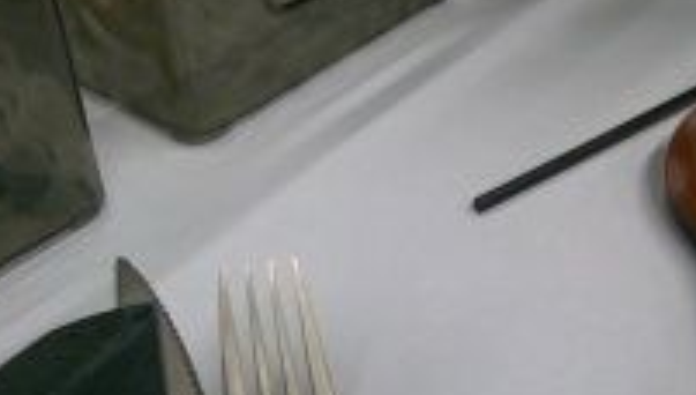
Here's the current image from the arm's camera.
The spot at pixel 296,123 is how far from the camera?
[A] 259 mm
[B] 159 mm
[A]
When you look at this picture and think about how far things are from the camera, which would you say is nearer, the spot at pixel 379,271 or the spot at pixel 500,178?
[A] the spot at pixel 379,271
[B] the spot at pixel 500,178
[A]
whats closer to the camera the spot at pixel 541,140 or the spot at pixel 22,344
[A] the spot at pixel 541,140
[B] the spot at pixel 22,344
[B]
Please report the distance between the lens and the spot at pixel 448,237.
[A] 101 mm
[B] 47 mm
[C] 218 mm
[C]
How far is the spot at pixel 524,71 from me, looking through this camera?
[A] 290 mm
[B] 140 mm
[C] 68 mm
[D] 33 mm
[A]
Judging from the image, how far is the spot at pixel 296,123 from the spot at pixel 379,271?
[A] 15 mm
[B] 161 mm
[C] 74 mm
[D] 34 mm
[C]
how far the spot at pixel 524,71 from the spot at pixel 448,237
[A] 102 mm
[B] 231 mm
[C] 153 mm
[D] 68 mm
[A]
